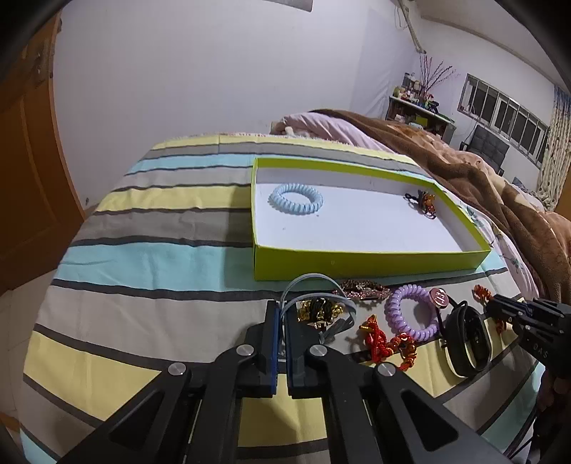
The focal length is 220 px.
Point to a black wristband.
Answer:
(468, 343)

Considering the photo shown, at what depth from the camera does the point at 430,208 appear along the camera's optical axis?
0.855ft

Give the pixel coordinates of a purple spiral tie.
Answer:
(410, 314)

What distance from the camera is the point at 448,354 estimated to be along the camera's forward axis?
12.4 centimetres

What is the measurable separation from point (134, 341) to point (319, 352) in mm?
120

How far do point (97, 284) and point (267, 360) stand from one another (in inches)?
6.30

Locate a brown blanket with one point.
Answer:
(482, 186)

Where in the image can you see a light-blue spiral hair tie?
[295,198]

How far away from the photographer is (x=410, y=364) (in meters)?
0.118

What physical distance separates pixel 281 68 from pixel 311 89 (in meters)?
0.316

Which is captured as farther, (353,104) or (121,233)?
(353,104)

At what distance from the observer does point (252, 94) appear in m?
1.074

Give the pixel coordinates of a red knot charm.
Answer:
(386,345)

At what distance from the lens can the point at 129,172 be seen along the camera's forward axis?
0.265 m

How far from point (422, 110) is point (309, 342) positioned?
103.14 inches

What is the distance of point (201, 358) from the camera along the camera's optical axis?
114mm

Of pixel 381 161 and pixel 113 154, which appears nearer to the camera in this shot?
pixel 381 161

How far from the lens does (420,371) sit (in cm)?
11.6

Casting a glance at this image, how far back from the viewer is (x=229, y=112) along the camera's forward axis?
3.559 ft

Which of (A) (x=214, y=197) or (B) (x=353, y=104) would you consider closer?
(A) (x=214, y=197)

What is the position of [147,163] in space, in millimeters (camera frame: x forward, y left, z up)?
(287, 220, 140)

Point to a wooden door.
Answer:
(25, 178)

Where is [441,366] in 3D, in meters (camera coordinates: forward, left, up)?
(0.117, -0.122, -0.090)
